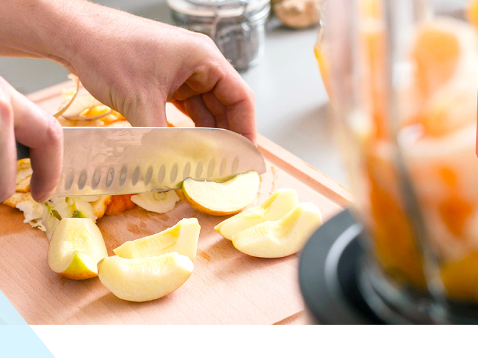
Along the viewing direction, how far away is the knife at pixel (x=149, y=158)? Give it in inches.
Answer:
25.9 inches.
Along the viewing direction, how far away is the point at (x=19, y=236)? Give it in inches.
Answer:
26.5 inches.
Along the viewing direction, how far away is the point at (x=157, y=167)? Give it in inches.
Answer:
26.3 inches.
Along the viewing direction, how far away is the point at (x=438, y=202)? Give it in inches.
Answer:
15.5 inches.
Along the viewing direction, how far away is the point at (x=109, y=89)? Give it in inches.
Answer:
27.4 inches.
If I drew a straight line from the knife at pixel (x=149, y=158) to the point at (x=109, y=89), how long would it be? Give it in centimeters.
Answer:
6.8 centimeters.
